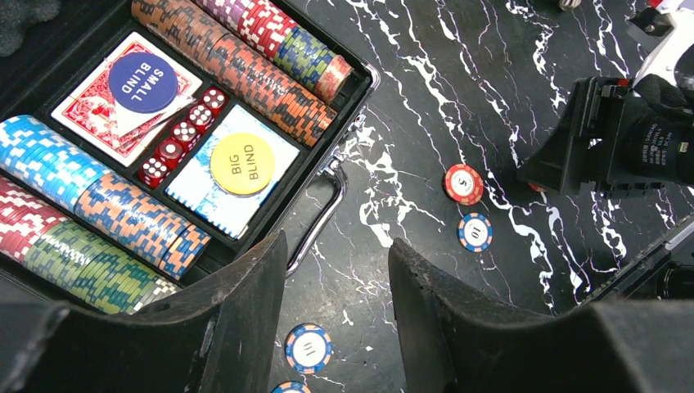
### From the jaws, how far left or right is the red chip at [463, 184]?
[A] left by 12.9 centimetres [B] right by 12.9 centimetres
B

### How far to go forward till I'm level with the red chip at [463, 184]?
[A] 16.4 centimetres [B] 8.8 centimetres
A

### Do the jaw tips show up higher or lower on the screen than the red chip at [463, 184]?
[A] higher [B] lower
B

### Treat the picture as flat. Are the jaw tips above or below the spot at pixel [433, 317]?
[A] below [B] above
B

